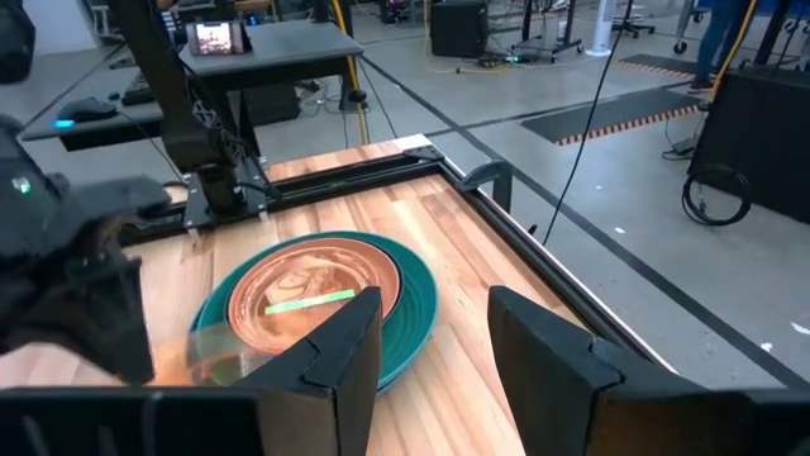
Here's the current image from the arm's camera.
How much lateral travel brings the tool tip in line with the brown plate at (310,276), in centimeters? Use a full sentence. To line the gripper up with the brown plate at (310,276), it needs to move 12.1 centimeters to the left.
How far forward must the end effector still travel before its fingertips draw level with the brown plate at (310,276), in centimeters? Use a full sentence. Projected onto the approach axis, the distance from the fingertips to the brown plate at (310,276) comes to 34.1 centimeters.
